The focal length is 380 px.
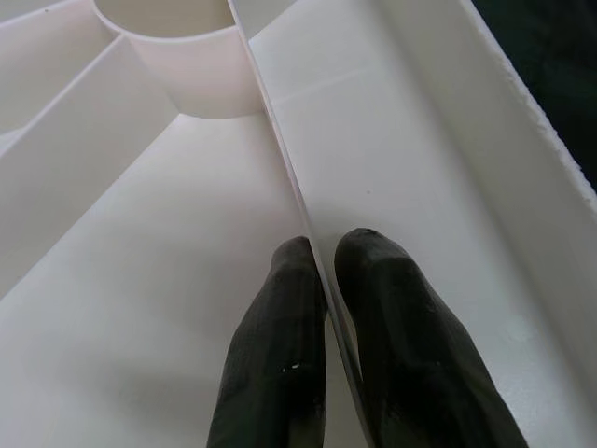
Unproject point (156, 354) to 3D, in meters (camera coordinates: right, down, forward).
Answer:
(-0.042, 0.037, 0.107)

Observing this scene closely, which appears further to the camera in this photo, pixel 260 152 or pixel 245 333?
pixel 260 152

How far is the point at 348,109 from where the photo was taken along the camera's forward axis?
126mm

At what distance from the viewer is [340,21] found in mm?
142

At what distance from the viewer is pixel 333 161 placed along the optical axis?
119 millimetres

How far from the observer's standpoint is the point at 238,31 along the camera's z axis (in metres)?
0.111

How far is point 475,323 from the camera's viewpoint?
3.89 inches

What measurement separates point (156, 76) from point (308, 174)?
0.059m

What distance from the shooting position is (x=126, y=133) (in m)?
0.129

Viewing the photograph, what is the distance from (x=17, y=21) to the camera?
0.130 metres

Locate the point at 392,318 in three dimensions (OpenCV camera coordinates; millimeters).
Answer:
(15, 16, 63)

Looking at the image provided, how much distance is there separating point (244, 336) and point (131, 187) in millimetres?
86

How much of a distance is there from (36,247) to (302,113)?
0.323ft

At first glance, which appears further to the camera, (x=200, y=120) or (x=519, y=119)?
(x=200, y=120)

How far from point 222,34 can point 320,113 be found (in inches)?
1.53

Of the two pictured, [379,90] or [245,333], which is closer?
[245,333]

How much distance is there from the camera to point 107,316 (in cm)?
11.3

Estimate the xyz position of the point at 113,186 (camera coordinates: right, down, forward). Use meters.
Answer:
(-0.066, -0.013, 0.131)

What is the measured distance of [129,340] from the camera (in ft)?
0.361

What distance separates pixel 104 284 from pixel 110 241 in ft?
0.046

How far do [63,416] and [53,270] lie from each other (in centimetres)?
4.4
